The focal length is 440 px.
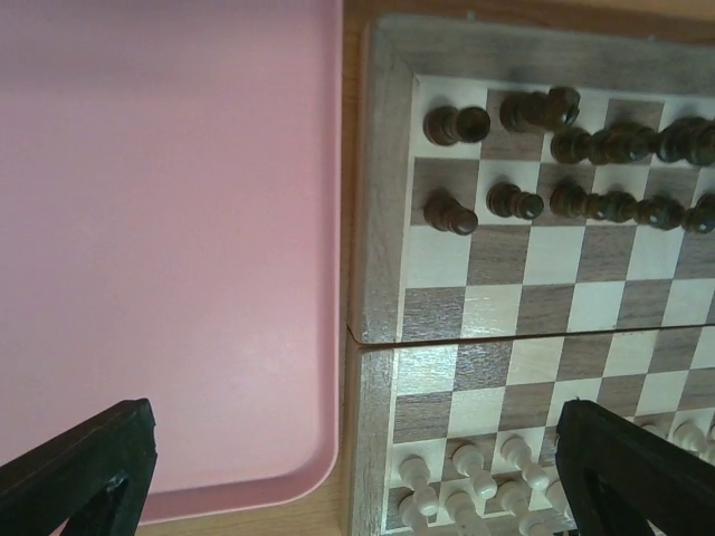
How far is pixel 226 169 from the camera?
194mm

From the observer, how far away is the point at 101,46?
17.1 centimetres

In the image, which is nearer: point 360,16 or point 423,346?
point 360,16

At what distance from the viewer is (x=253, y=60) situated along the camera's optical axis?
18.4cm

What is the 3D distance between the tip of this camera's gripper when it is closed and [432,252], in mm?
120

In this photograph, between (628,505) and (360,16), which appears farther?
(360,16)

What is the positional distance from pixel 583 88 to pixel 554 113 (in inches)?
2.04

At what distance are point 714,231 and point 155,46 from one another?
0.288 metres

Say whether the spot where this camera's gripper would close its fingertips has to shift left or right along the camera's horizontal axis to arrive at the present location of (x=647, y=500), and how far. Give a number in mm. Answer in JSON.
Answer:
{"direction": "right", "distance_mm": 45}

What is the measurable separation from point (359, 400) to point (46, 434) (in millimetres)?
155

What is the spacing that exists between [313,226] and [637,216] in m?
0.148

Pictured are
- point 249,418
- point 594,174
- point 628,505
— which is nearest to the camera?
point 628,505

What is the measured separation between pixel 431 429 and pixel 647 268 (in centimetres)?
14.3

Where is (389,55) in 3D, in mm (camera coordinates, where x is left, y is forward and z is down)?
(-14, 174, -86)

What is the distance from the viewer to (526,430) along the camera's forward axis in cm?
24.6

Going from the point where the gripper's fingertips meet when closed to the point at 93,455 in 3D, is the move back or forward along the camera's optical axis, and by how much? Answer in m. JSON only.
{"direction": "back", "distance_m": 0.021}

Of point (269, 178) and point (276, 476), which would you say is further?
point (276, 476)

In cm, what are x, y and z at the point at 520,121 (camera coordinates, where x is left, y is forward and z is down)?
(-6.8, 17.7, -6.1)

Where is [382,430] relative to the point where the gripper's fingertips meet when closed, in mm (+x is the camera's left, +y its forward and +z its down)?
(-14, 130, 48)

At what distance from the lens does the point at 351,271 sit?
0.682ft

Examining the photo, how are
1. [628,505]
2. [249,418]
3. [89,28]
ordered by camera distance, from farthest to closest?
[249,418] > [89,28] > [628,505]

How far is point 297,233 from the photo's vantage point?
0.685 feet

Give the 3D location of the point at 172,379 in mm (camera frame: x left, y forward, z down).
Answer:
(90, 218, 54)

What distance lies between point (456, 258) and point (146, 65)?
0.513 ft

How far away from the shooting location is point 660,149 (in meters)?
0.176

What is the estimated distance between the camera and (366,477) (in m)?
0.232

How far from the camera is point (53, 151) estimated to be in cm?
17.8
